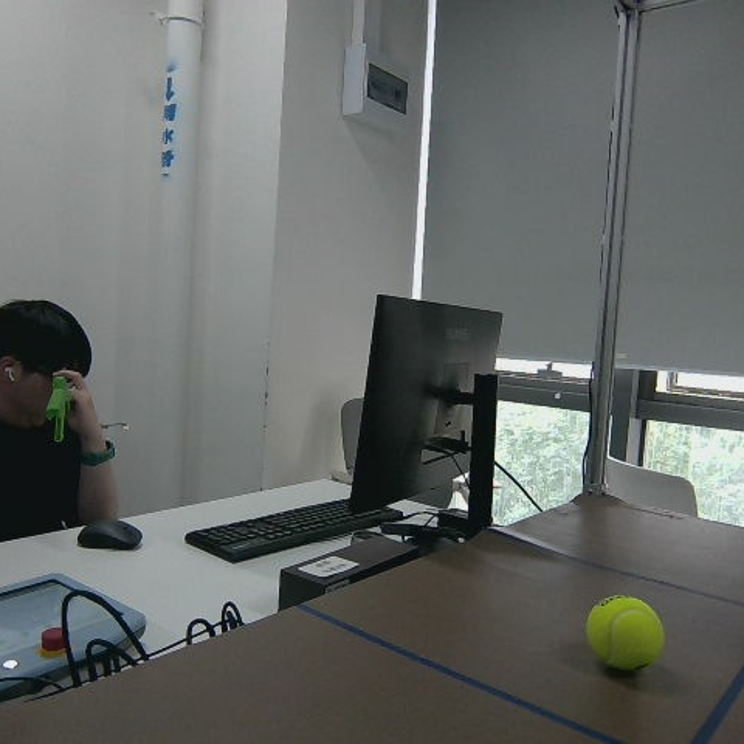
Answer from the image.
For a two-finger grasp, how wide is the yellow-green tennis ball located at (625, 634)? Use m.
0.072 m

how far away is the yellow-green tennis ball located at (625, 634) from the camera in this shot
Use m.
0.671 m

